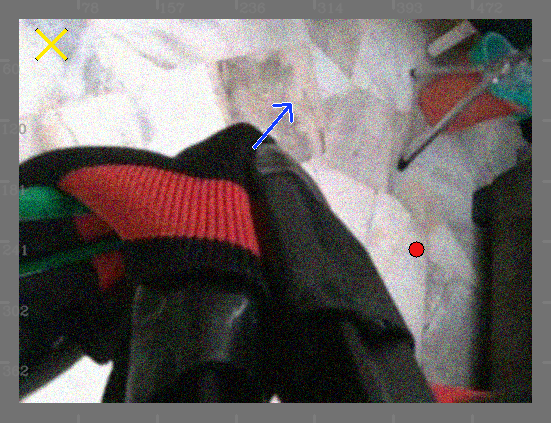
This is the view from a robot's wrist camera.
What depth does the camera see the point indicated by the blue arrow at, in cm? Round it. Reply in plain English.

From where the picture was taken, the point indicated by the blue arrow is about 115 centimetres away.

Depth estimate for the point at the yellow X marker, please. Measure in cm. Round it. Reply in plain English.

From the lens, the point at the yellow X marker is about 82 centimetres away.

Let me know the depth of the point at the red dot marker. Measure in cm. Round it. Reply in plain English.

The point at the red dot marker is at a depth of 129 centimetres.

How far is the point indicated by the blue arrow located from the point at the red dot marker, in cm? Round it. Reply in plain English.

The straight-line distance between the point indicated by the blue arrow and the point at the red dot marker is 56 centimetres.

